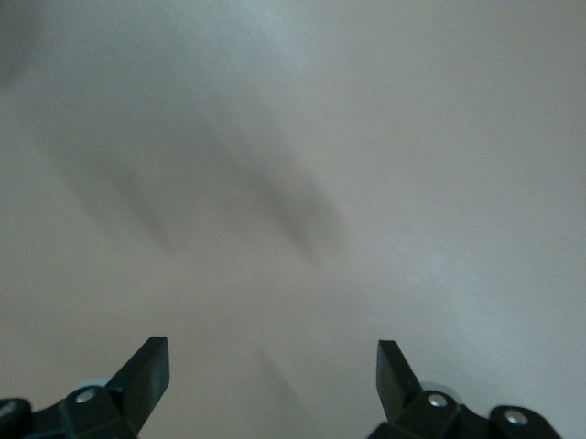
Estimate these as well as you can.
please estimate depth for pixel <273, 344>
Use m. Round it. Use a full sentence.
The range from the camera to pixel <273, 344> is 0.26 meters.
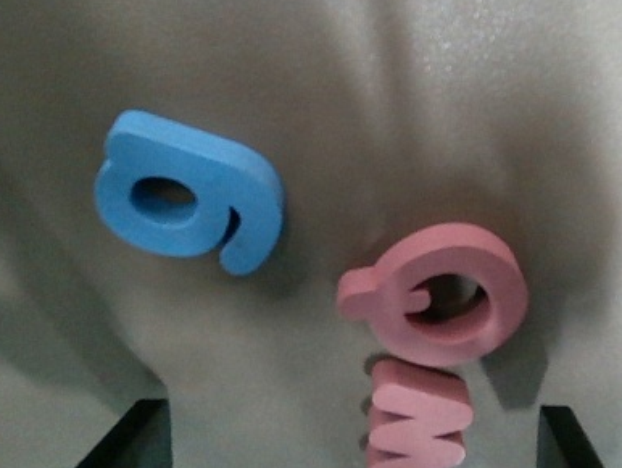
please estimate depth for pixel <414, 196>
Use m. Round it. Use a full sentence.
The range from the camera to pixel <414, 196> is 0.12 meters.
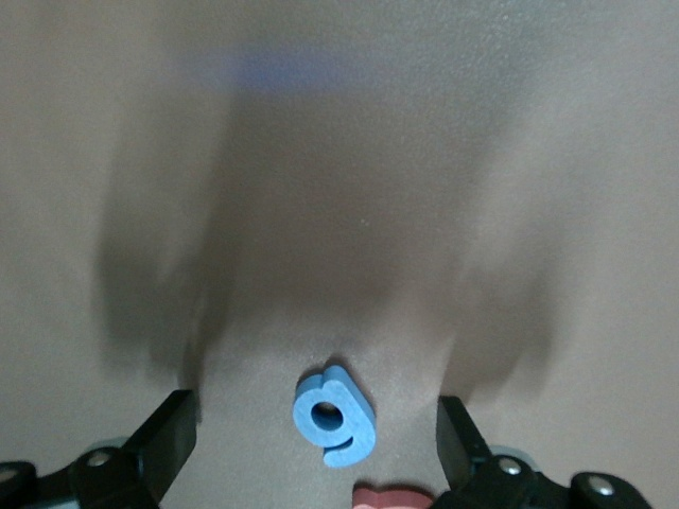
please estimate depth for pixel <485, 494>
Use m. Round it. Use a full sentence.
The range from the camera to pixel <485, 494> is 0.09 meters.
